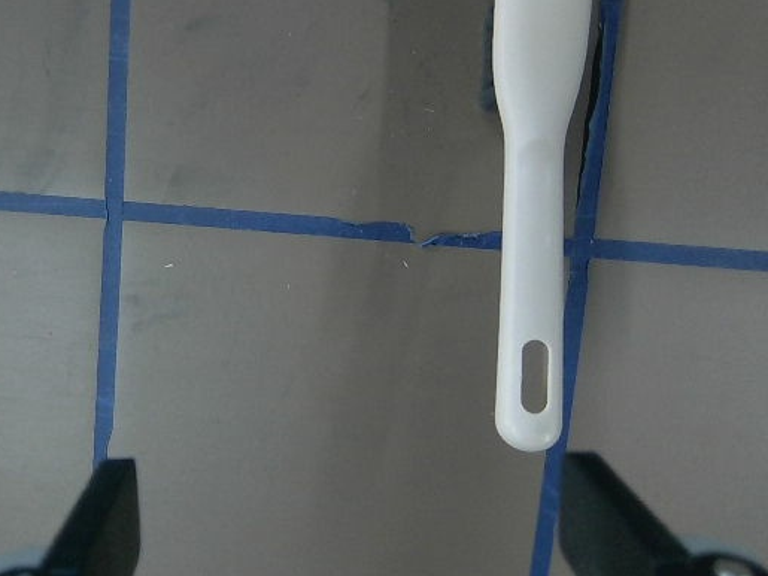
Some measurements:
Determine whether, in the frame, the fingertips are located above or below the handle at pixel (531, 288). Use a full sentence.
The fingertips appear below the handle at pixel (531, 288) in the frame.
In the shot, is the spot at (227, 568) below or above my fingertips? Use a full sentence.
The spot at (227, 568) appears below the fingertips in the shot.
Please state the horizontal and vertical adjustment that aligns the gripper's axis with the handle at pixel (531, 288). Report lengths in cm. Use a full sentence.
To line the gripper up with the handle at pixel (531, 288) in its own frame, it should move 8.1 cm right and 2.2 cm up.
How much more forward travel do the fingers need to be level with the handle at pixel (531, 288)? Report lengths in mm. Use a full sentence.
The handle at pixel (531, 288) lies ahead of the gripper tips, along the gripper axis, by 114 mm.
